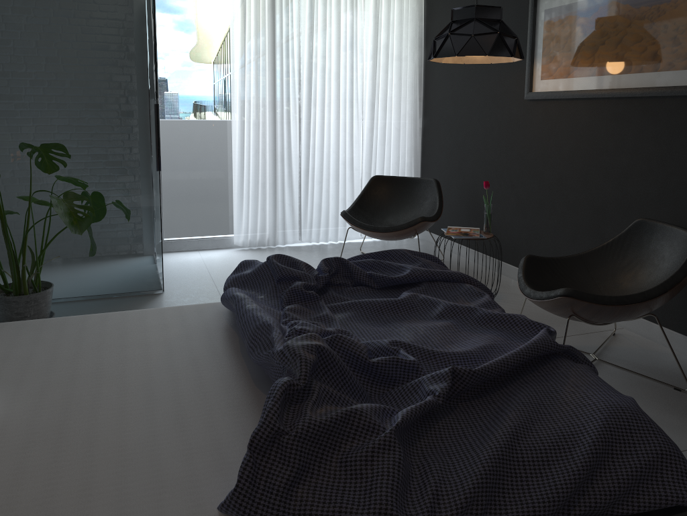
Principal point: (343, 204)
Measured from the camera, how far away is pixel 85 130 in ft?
12.2

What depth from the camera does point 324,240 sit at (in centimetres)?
560

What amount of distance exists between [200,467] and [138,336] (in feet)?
2.86

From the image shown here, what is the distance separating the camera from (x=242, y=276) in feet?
7.78

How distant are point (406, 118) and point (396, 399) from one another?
4377 millimetres

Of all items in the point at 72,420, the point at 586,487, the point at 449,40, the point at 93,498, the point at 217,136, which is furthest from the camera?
the point at 217,136

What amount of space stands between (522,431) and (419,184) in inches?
148

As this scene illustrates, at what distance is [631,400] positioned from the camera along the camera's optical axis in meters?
1.51

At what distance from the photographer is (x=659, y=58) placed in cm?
316

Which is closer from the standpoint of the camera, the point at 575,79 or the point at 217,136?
the point at 575,79

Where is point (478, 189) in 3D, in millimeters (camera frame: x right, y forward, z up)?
(1113, 4881, 131)

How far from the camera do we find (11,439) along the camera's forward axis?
144 centimetres

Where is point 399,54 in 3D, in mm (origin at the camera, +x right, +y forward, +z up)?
(525, 5553, 1413)

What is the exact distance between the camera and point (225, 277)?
4443mm

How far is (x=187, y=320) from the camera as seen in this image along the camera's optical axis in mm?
2265

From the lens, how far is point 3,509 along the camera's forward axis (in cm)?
119

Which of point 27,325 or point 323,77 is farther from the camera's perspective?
point 323,77

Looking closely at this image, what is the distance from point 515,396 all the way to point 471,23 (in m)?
2.64

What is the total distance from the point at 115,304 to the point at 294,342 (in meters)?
2.74

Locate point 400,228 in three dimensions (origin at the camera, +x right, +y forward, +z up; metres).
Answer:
(0.43, 4.44, -0.17)

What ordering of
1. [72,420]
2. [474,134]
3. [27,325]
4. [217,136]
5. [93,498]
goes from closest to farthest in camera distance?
[93,498] < [72,420] < [27,325] < [474,134] < [217,136]

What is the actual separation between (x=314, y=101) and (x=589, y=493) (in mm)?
4422

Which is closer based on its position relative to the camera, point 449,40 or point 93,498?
point 93,498
